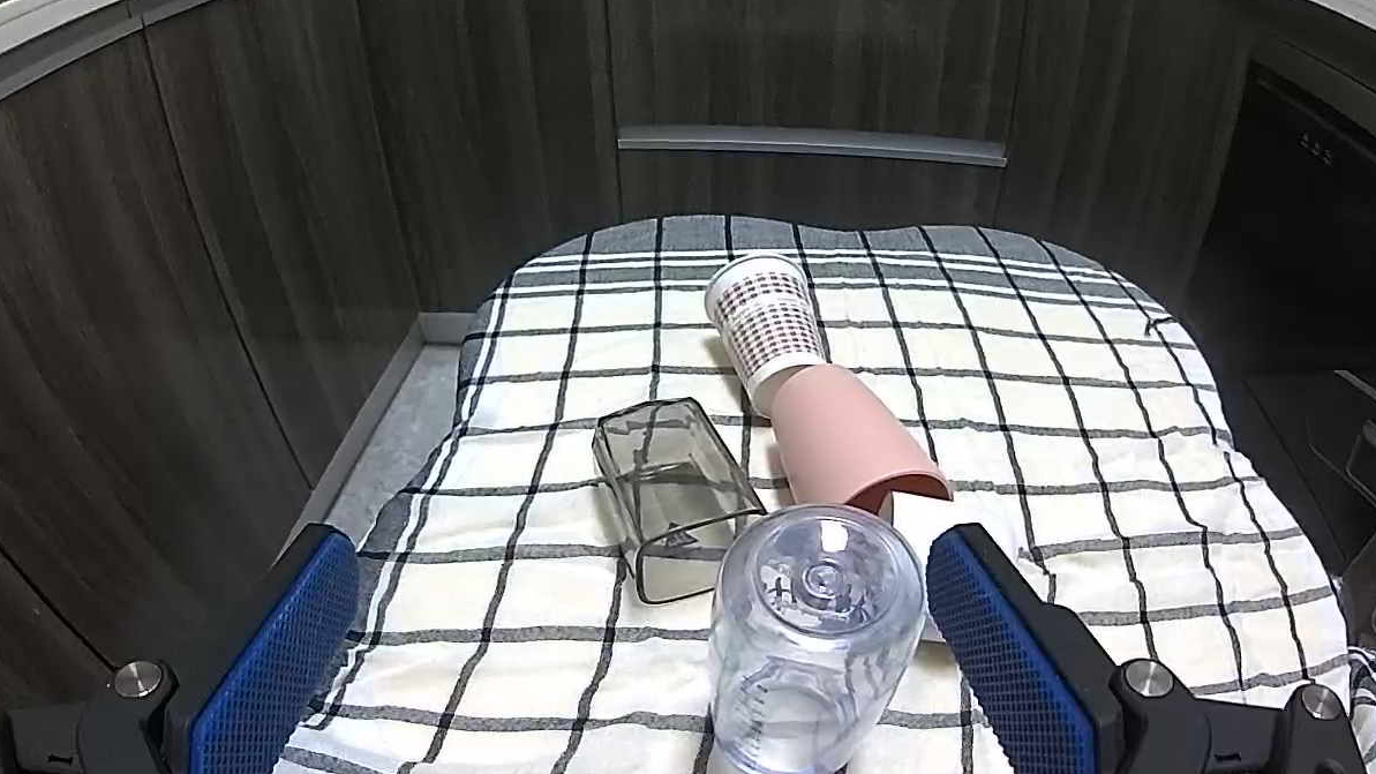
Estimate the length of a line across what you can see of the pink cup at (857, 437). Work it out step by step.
True size ≈ 6.4 cm
Endpoints: (784, 459), (903, 425)
Size in pixels = √((903 − 784)² + (459 − 425)²) = 124 px
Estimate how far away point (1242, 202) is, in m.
0.80
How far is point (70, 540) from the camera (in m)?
0.47
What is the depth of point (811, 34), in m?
0.90
